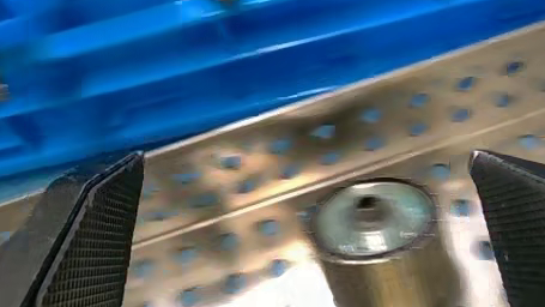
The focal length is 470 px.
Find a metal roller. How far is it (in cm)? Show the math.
Position in the image: (374, 230)
Endpoints: (322, 267), (439, 237)
Size in the image = sqrt((439 - 322)**2 + (267 - 237)**2) = 121 px
Physical size ~ 2.7 cm
Distance = focal length * physical size / size in the image = 470 * 2.7 / 121 = 10.5 cm
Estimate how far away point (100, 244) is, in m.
0.08
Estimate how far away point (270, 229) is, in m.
0.14
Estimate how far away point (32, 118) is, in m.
0.17
